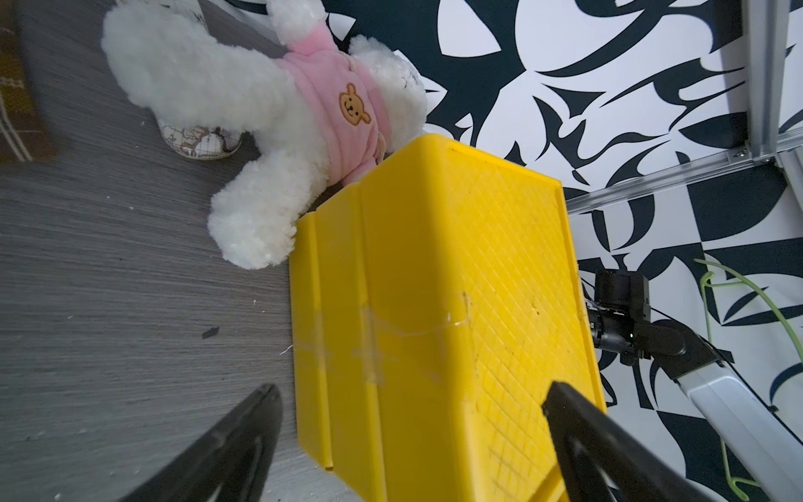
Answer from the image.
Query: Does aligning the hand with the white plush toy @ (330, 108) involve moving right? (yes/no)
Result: no
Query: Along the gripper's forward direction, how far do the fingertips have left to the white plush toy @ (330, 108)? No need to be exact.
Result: 24 cm
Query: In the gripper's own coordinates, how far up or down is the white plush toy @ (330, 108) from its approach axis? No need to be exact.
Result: 7 cm up
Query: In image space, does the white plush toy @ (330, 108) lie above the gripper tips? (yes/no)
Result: yes
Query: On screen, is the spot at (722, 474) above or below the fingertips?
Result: below
